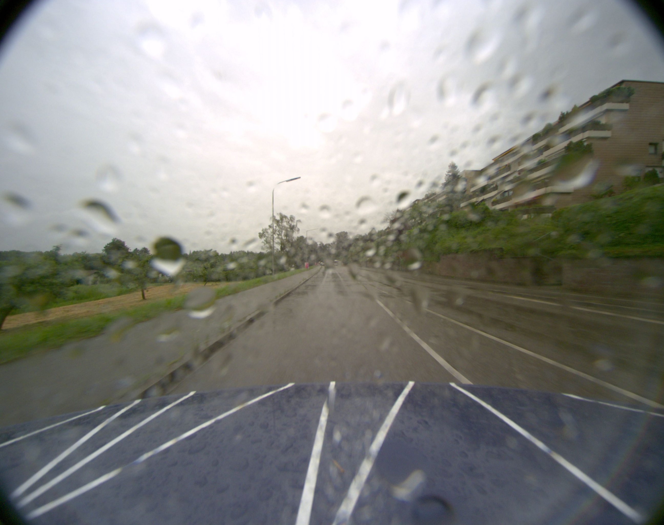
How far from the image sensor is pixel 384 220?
4317cm

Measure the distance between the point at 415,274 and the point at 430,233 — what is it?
5363 mm

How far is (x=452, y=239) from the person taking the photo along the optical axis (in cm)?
1936

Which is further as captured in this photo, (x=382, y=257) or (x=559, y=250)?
(x=382, y=257)

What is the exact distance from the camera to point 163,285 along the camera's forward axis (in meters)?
39.6

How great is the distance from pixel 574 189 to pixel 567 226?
20792mm

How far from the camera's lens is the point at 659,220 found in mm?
7466

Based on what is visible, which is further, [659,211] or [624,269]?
[624,269]

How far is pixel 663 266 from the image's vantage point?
736 centimetres

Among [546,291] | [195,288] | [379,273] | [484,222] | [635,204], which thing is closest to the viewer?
[635,204]

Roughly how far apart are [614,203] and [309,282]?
59.1ft

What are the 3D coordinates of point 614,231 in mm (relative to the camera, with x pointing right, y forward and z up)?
(10260, 8511, 1239)

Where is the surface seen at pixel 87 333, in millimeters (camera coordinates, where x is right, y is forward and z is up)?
(-5046, 4783, -1406)

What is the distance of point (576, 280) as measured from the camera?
385 inches

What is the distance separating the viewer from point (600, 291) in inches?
354

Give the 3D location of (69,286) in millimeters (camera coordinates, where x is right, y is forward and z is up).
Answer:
(-16163, 14279, -1317)

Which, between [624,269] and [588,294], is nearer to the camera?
[624,269]

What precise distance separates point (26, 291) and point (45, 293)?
7.80 ft

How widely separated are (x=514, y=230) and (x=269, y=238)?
49473 millimetres

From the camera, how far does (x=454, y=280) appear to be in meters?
17.0

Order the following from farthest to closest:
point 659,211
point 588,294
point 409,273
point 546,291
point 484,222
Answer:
1. point 409,273
2. point 484,222
3. point 546,291
4. point 588,294
5. point 659,211

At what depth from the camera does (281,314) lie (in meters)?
7.72

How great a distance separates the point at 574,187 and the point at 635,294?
22.9 m
